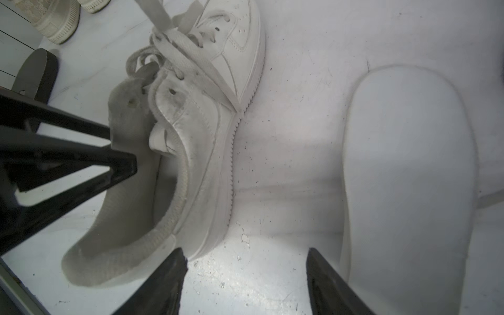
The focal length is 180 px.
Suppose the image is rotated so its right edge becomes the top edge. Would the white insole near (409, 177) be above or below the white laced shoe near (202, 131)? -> Above
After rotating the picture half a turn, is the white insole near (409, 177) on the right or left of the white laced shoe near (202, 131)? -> Left
